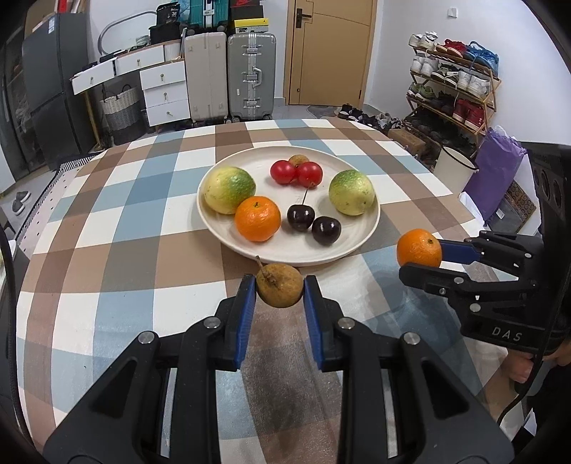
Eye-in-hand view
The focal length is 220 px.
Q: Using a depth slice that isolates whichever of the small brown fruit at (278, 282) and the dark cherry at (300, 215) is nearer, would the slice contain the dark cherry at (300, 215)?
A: no
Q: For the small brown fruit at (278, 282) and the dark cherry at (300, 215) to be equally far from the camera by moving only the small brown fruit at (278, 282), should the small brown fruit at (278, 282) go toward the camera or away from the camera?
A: away from the camera
